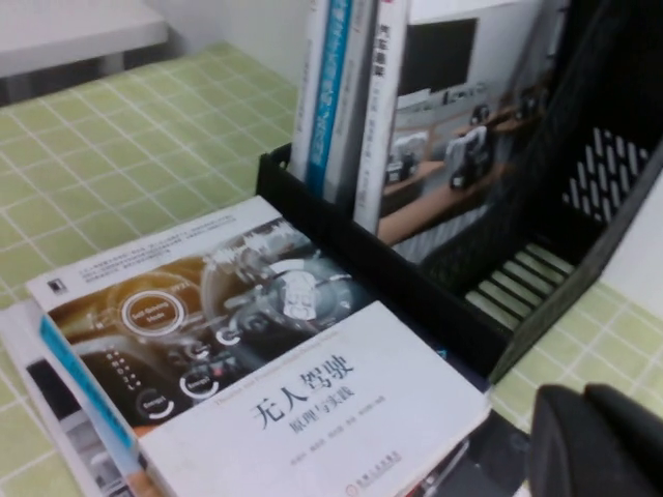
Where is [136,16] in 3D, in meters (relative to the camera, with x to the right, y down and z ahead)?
(-0.248, -0.319, 0.837)

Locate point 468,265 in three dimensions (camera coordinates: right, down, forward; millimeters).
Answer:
(124, 8, 534)

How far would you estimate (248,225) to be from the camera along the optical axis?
0.468 meters

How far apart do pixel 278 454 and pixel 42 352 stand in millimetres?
202

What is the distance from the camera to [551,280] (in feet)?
1.991

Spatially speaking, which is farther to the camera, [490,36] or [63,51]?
[63,51]

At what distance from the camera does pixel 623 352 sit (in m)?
0.558

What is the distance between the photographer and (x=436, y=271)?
47.9 cm

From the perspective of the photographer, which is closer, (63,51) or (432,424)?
(432,424)

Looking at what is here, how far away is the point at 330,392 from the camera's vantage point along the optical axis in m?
0.370

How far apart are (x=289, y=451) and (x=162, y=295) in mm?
137

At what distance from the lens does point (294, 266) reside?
1.458ft

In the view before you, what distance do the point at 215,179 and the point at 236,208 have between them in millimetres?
148

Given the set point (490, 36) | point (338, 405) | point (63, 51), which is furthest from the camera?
point (63, 51)

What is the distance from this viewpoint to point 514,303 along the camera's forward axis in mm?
574

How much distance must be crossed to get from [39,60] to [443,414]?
25.79 inches

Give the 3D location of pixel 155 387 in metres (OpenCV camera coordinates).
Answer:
(-0.095, 0.075, 0.356)

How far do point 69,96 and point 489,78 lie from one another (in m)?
0.435

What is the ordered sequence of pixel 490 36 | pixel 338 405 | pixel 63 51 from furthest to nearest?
1. pixel 63 51
2. pixel 490 36
3. pixel 338 405

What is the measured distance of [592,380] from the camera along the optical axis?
1.728ft

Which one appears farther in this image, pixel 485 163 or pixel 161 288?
pixel 485 163

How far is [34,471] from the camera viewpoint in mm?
385

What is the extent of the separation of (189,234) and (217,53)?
41.4 centimetres
